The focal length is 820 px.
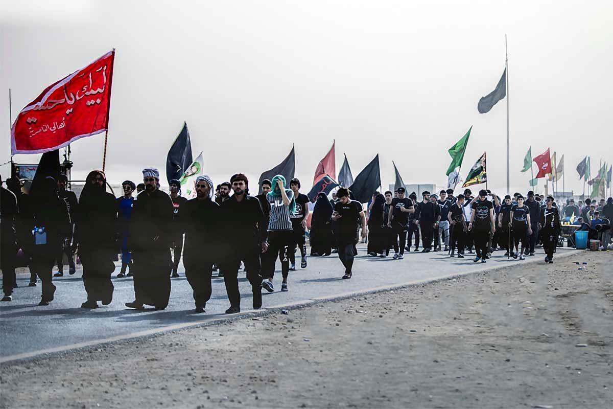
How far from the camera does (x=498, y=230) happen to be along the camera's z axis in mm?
22750

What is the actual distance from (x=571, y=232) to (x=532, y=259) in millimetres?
12192

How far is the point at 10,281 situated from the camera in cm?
1152

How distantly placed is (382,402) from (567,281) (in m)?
10.4

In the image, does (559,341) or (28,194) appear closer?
(559,341)

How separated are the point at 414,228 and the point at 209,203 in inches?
637

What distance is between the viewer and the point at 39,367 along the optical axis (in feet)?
21.8

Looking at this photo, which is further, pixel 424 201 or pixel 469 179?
pixel 469 179

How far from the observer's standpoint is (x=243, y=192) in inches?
391

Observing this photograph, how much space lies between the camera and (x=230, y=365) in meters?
6.80

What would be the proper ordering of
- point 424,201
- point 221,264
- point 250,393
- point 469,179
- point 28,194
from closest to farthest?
1. point 250,393
2. point 221,264
3. point 28,194
4. point 424,201
5. point 469,179

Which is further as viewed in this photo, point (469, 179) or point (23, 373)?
point (469, 179)

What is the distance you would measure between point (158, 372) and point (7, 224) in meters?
5.68

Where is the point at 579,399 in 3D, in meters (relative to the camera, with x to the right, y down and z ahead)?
(1.88, 1.34, 5.64)

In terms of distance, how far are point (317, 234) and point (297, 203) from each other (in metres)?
6.90

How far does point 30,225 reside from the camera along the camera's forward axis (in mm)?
11117

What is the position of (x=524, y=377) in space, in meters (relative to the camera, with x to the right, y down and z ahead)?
(1.69, 1.34, 6.34)

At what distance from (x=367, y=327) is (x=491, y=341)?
1.45m

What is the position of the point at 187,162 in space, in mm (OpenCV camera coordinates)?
(-3728, -1323, 25734)

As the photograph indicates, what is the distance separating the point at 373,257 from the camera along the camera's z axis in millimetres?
21875

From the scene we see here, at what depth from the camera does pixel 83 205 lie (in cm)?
1017

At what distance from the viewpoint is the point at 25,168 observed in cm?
2548

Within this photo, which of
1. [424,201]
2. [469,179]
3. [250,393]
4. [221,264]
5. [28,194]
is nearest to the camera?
[250,393]
